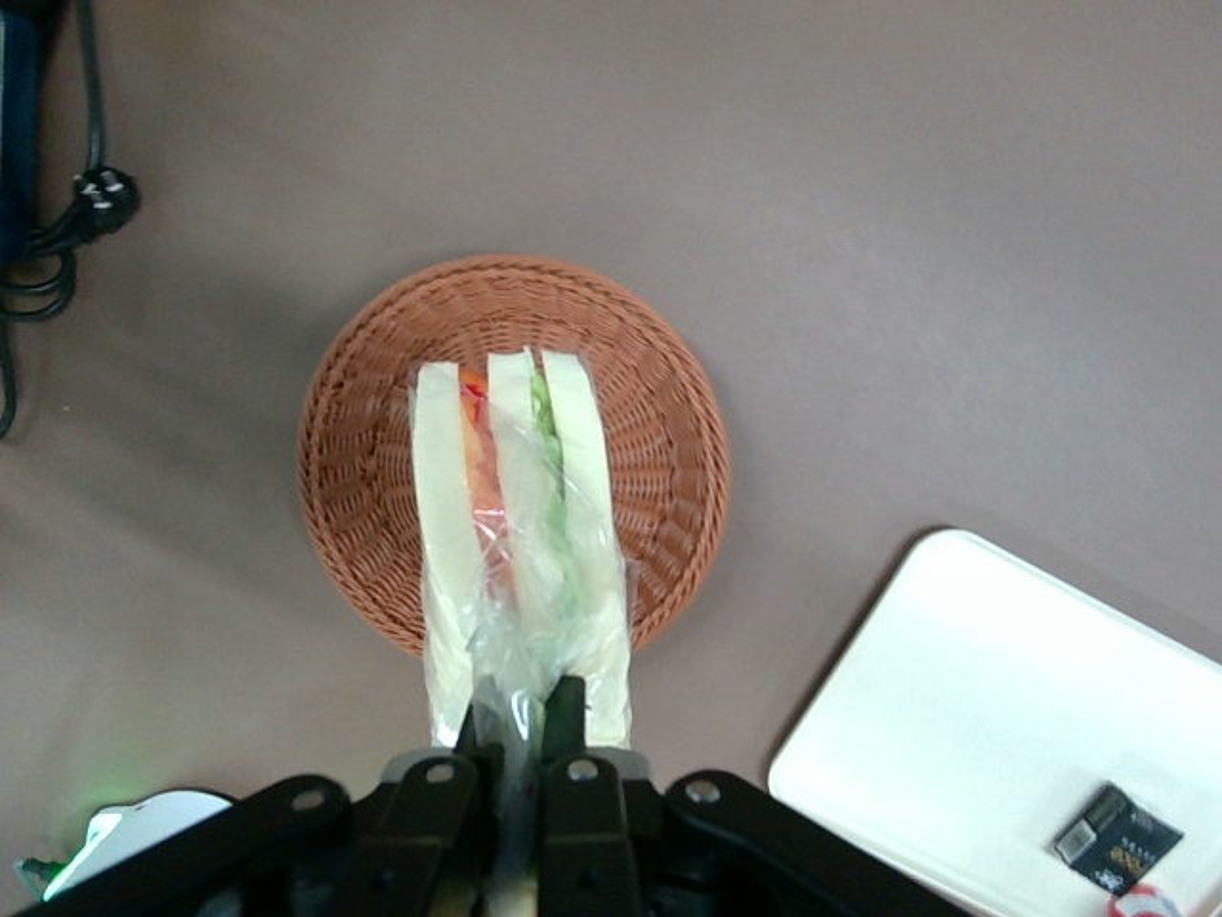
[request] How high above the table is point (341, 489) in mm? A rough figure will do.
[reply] roughly 39 millimeters
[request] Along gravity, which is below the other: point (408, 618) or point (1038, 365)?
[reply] point (1038, 365)
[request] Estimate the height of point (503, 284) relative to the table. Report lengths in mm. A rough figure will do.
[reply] roughly 46 millimeters
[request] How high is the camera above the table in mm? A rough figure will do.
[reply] roughly 533 millimeters
